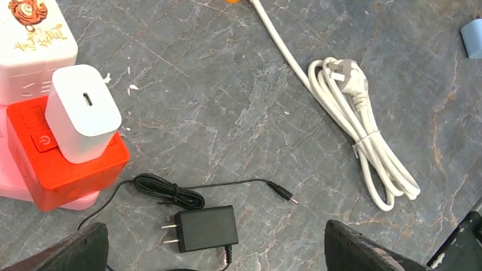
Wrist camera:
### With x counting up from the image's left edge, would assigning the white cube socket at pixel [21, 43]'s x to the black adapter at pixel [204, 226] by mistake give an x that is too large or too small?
too small

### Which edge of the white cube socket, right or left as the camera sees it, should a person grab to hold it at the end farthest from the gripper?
left

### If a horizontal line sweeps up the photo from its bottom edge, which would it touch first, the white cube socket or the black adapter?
the black adapter

